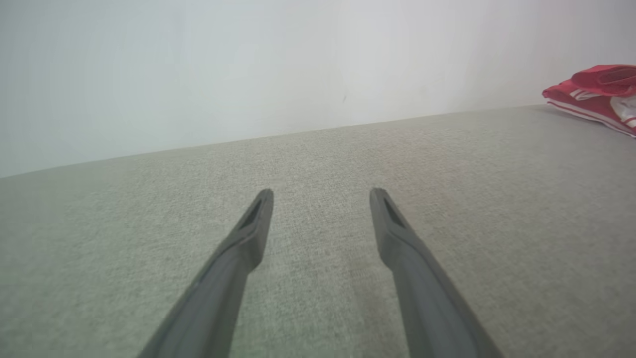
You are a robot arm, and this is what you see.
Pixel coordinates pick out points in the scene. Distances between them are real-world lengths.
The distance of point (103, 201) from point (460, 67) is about 65 centimeters.
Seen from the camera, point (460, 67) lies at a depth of 52 centimeters.
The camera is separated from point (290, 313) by 11 centimeters.
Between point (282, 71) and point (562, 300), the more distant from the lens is point (282, 71).
